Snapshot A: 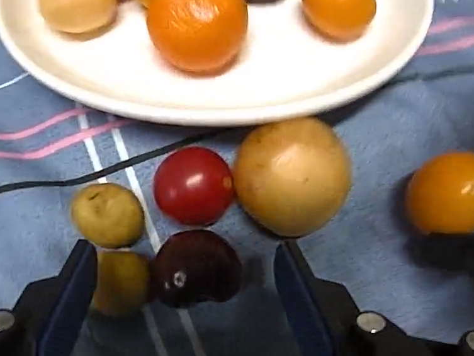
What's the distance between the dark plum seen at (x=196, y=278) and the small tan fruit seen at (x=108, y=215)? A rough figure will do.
Somewhere around 4 centimeters.
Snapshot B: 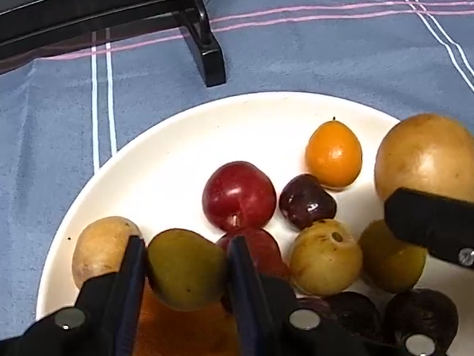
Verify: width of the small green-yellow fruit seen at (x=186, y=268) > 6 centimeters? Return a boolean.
False
